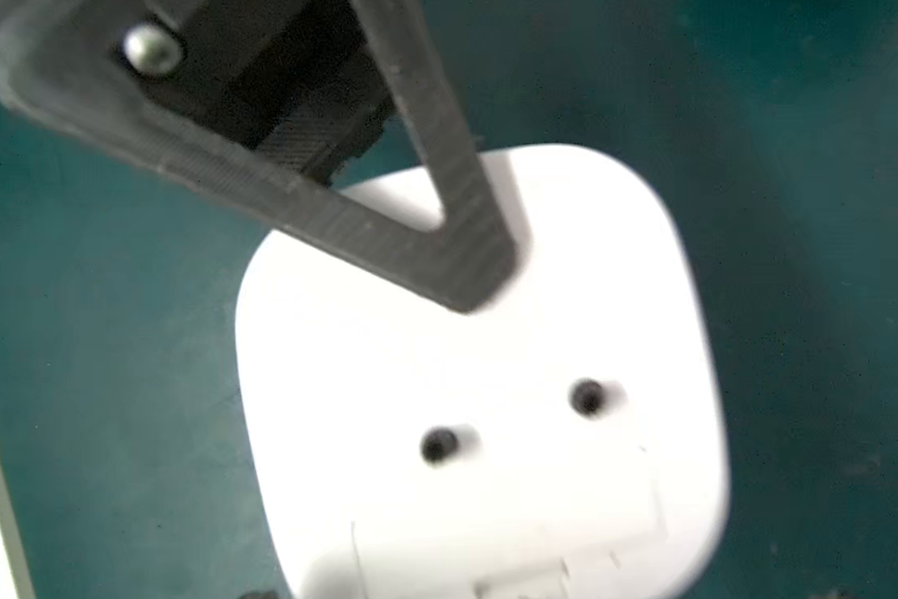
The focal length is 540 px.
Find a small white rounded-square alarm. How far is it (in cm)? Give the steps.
Pixel: (494, 459)
Edges: (253, 453), (709, 357)
Size in pixels = √((709 − 253)² + (453 − 357)²) = 466 px
Physical size ≈ 9.0 cm
Distance from the camera = focal length × physical size / size in pixels = 540 × 9.0 / 466 = 10.4 cm
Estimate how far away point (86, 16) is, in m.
0.081
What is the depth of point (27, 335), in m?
0.239
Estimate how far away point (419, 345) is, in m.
0.104
